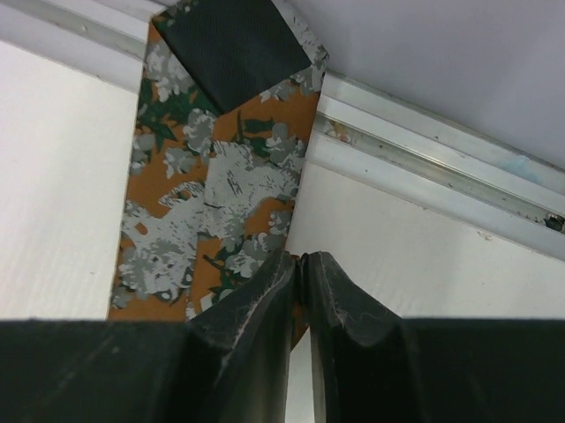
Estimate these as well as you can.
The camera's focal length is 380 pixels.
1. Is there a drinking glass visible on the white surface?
No, there is not.
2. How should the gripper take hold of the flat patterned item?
Gently, by its edge.
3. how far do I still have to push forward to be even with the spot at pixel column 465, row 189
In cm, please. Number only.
5.2
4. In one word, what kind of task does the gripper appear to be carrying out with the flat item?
Grasping
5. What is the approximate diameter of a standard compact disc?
A standard compact disc is about 12 centimetres in diameter.
